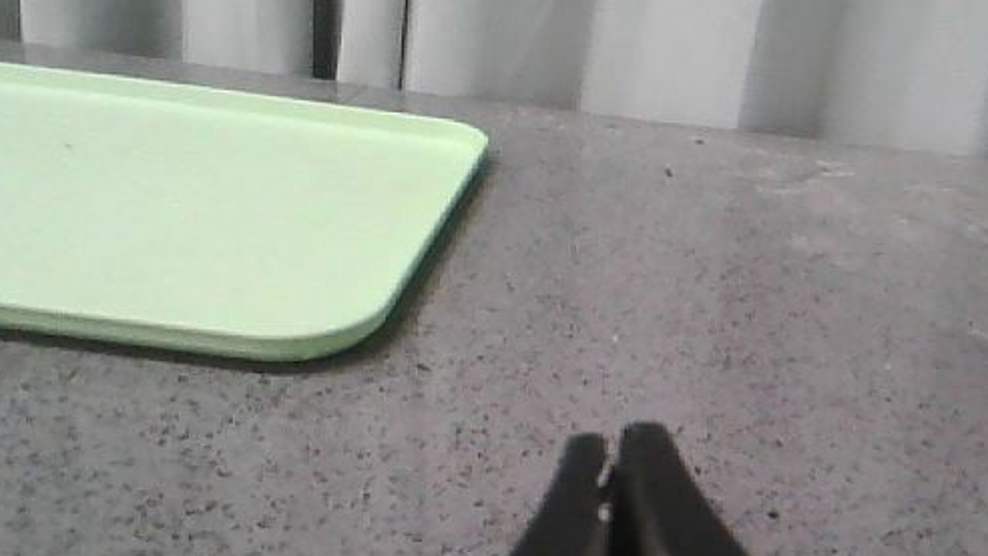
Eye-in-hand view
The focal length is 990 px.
Query: From the tips of the fingers, how far is it to the tray located at (161, 215)?
Result: 14.1 inches
